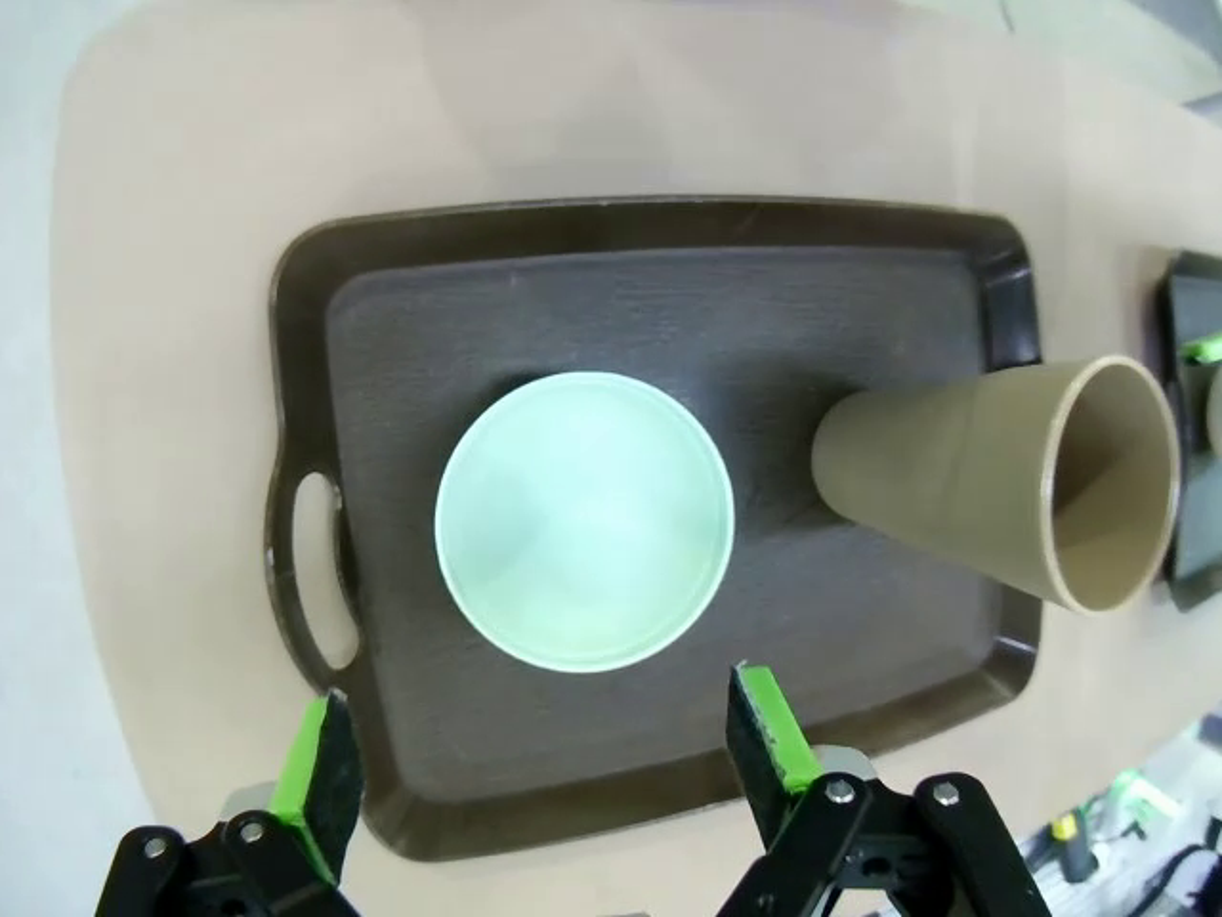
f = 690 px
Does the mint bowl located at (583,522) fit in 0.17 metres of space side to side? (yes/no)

yes

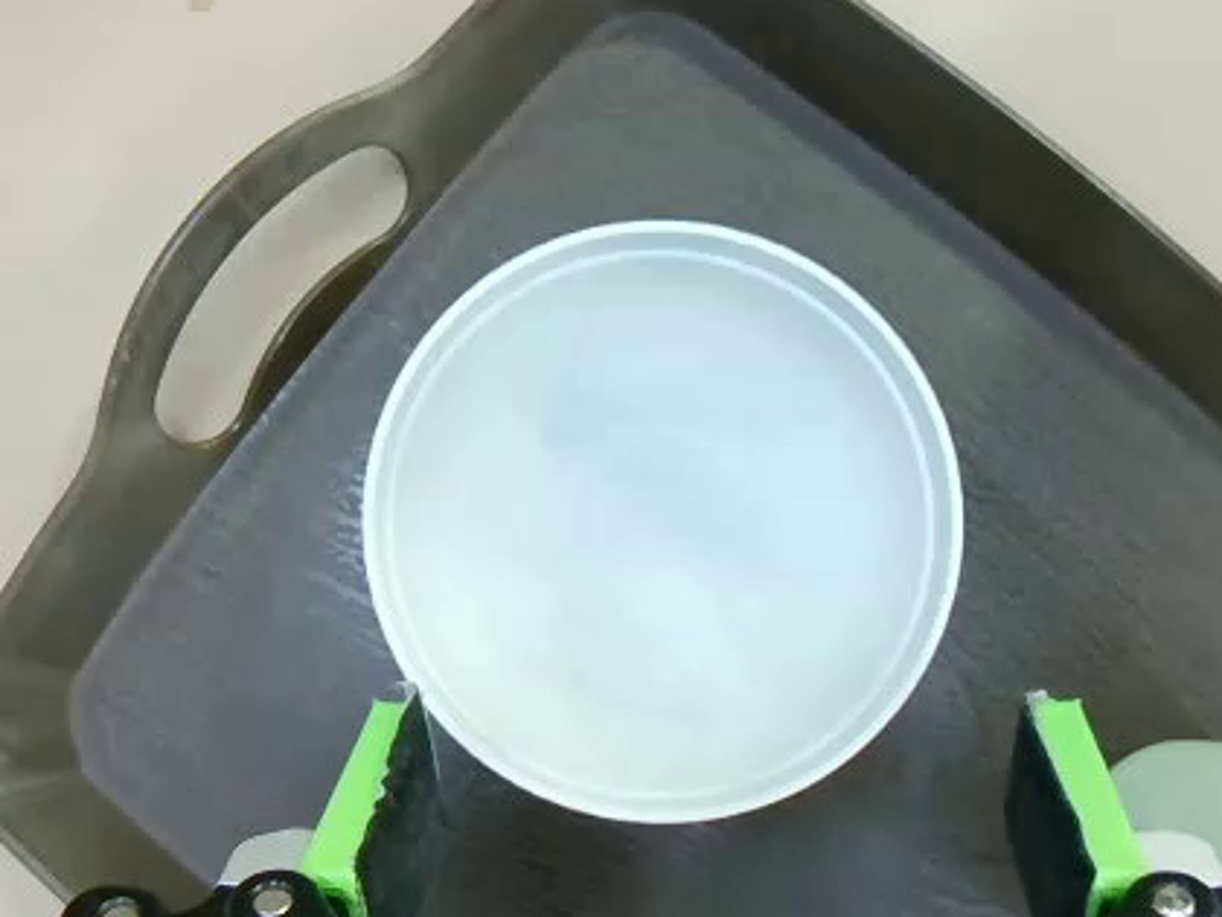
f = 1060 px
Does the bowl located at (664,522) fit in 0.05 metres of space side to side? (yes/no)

no

